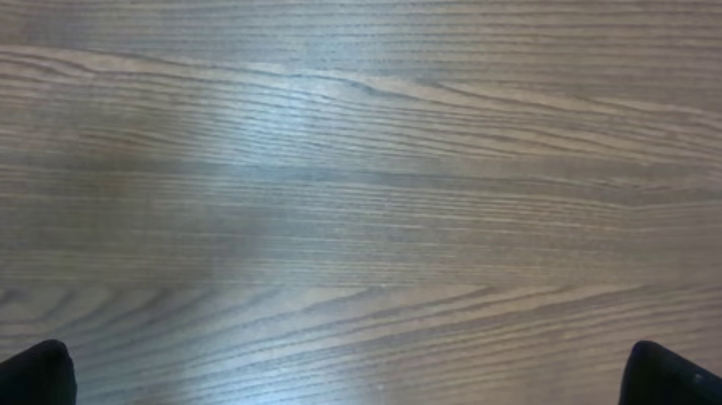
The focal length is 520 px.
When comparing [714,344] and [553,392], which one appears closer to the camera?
[553,392]

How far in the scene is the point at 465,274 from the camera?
432 mm

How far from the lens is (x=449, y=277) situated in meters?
0.428

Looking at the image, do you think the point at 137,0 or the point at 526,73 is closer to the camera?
the point at 137,0

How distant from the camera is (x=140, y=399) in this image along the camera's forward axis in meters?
0.372

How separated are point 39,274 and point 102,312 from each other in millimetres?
49

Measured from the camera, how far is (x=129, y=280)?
1.181ft

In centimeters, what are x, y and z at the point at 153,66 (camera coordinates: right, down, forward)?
(-14.2, -9.3, 34.9)

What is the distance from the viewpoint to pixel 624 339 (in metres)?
0.485

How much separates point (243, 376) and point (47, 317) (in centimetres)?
14.3

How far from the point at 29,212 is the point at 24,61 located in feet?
0.326

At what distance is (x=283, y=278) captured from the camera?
1.282 ft

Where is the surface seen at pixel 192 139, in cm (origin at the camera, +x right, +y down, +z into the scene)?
(-11.9, -4.5, 36.1)

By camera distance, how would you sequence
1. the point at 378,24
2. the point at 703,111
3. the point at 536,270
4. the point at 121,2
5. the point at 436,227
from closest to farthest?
the point at 121,2 → the point at 378,24 → the point at 436,227 → the point at 536,270 → the point at 703,111

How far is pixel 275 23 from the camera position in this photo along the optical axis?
14.53 inches

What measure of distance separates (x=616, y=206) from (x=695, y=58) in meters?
0.154

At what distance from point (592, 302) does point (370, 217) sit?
8.70 inches

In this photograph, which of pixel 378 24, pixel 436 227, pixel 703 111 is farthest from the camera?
pixel 703 111

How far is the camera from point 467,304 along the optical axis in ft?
1.429

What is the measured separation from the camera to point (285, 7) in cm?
37.0

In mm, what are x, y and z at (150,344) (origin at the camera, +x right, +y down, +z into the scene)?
(-151, 102, 369)

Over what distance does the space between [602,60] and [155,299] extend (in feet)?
1.339

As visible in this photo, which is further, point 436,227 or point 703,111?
point 703,111
